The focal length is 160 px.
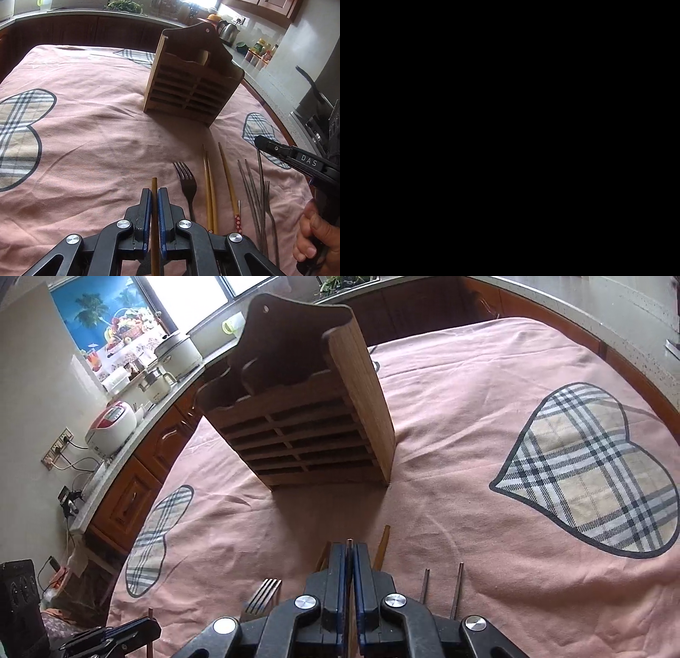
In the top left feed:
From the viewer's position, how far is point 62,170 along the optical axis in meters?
0.163

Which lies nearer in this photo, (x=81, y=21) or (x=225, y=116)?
(x=225, y=116)

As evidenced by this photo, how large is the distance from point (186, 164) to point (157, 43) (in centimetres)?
123.3

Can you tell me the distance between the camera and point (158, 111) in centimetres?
30.7

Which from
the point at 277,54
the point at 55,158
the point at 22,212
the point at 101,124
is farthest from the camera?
the point at 277,54

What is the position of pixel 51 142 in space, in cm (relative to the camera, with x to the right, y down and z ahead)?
(-15.6, 0.4, 17.9)

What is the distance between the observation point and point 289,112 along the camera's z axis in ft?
1.837

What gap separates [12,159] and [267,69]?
1.208 meters

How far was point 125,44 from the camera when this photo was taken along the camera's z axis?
1.116 m

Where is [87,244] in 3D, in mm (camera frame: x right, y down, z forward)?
(-34, 45, 53)

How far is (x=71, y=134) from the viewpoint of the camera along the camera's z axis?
0.201m

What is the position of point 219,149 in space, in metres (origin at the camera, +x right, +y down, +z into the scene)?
(0.093, 0.020, 0.298)

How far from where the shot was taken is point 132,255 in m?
0.055

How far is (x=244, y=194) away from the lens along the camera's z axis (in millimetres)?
247

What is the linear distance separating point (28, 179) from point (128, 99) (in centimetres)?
21.8

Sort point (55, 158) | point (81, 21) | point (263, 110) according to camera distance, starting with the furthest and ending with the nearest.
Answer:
point (81, 21)
point (263, 110)
point (55, 158)

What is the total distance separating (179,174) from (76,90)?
9.44 inches

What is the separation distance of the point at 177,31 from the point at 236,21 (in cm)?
168.2

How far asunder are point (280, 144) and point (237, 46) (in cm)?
144.3

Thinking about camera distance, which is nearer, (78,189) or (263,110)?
(78,189)

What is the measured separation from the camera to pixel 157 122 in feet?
0.937

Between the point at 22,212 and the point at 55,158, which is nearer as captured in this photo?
the point at 22,212

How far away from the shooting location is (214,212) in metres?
0.200
